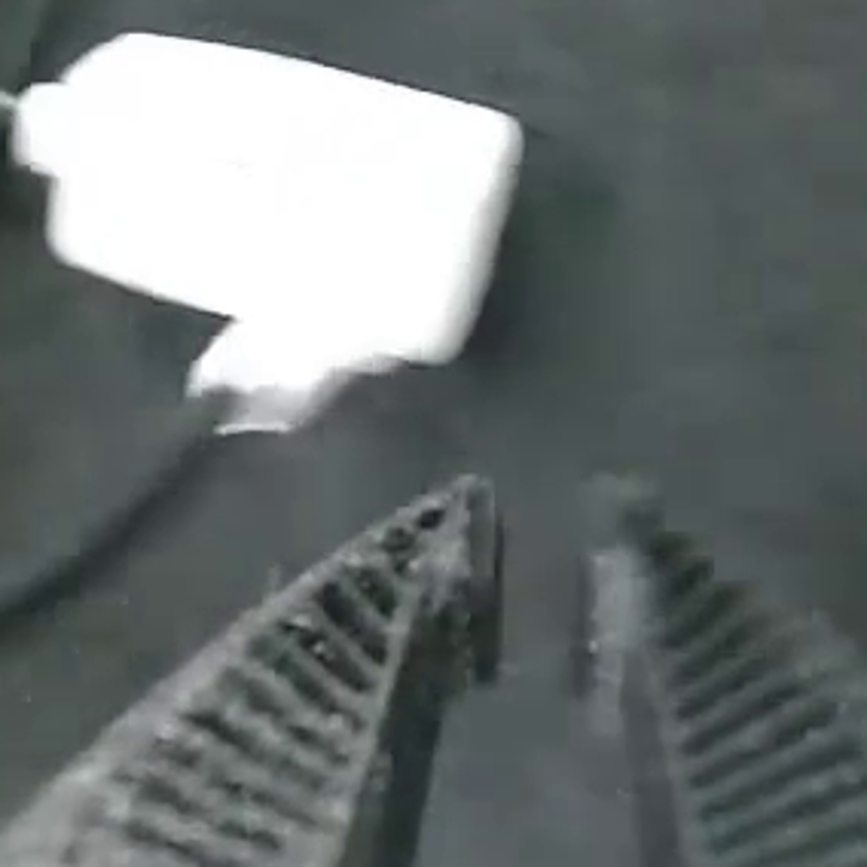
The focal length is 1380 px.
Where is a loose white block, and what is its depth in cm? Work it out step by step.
Position in the image: (285, 203)
Endpoints: (47, 190), (482, 299)
Size in pixels = √((482 − 47)² + (299 − 190)²) = 448 px
True size ≈ 5.3 cm
Distance from the camera = focal length × true size / size in pixels = 1380 × 5.3 / 448 = 16.3 cm
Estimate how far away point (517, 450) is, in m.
0.183
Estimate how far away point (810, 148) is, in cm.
18.6
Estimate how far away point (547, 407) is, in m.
0.184
